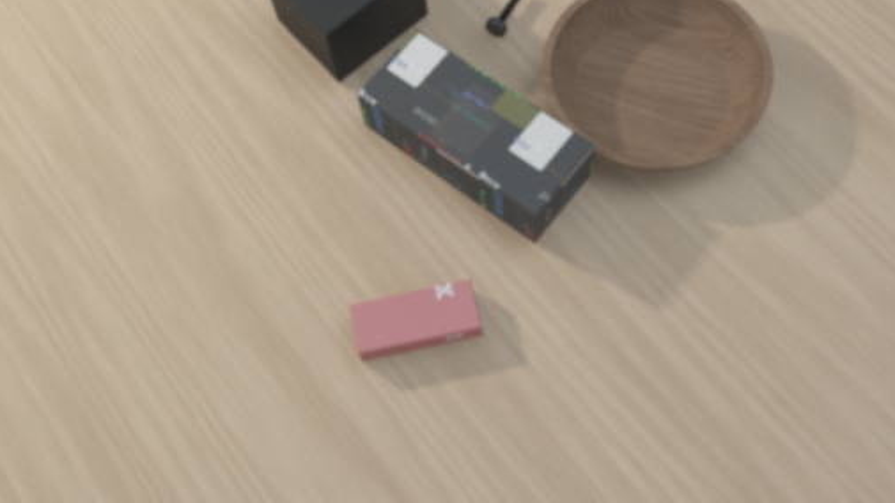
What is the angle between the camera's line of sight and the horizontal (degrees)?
68
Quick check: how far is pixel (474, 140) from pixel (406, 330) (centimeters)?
9.4
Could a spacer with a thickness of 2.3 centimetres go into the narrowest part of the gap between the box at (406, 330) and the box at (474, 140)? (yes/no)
Yes
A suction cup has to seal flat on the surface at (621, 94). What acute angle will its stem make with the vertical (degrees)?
0
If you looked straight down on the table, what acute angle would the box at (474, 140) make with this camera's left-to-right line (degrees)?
39
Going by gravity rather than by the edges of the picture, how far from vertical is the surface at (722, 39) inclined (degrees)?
40
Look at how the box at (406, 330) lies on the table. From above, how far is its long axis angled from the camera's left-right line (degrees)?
12
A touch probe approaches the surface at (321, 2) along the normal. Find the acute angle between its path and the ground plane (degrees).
90
